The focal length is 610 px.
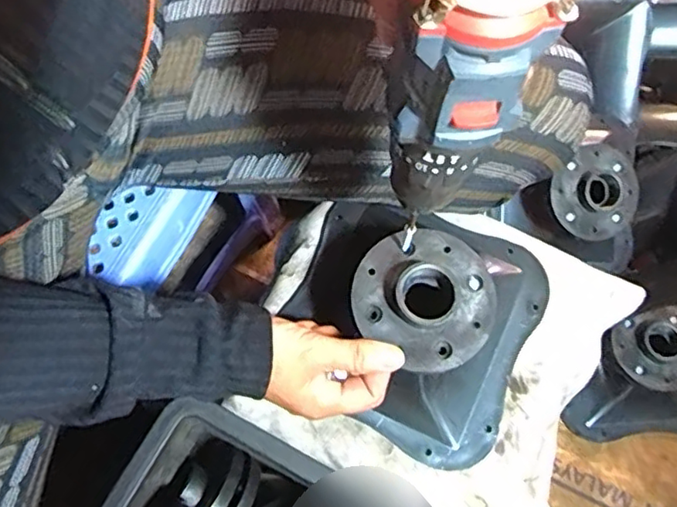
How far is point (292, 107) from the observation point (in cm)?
41.4

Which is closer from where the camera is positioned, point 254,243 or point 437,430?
point 437,430

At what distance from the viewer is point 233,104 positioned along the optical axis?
41.8 centimetres

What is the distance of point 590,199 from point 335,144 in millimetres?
316

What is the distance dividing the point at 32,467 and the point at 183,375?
4.30 inches

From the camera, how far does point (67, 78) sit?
281 mm

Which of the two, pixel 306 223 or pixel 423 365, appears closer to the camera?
pixel 423 365

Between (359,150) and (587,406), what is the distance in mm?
439

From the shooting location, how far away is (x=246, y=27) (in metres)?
0.405

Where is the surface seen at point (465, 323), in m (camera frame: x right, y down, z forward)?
(0.085, 0.047, 0.410)

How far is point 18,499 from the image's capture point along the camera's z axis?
360 mm

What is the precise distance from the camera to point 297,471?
0.454 meters

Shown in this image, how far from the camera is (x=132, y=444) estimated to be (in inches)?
21.40

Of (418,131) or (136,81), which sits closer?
(418,131)

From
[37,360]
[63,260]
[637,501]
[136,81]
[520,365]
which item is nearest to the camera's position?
[37,360]

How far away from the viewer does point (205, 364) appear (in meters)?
0.368

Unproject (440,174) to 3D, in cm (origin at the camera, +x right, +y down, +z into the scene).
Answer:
(4.9, -3.8, 29.5)

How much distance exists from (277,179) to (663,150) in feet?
1.628

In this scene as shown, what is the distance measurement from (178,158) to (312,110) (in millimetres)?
107

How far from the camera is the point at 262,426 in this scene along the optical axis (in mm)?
452

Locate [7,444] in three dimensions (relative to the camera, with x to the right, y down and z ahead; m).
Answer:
(-0.194, 0.112, 0.359)

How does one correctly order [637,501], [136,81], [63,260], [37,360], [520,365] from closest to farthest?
1. [37,360]
2. [136,81]
3. [63,260]
4. [520,365]
5. [637,501]

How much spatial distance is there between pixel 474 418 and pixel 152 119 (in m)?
0.317
